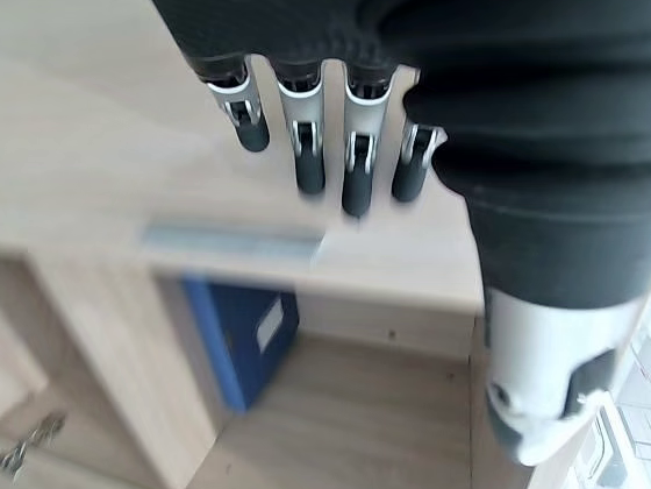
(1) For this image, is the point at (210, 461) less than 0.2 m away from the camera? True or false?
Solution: False
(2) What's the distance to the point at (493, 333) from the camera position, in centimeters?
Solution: Close to 7.8 cm.
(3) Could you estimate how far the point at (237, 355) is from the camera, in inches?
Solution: Depth: 20.2 in.
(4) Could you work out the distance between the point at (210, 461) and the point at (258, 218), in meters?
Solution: 0.454 m
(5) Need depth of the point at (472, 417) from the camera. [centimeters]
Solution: It's about 49.9 cm away.
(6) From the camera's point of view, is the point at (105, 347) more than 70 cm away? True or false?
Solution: False
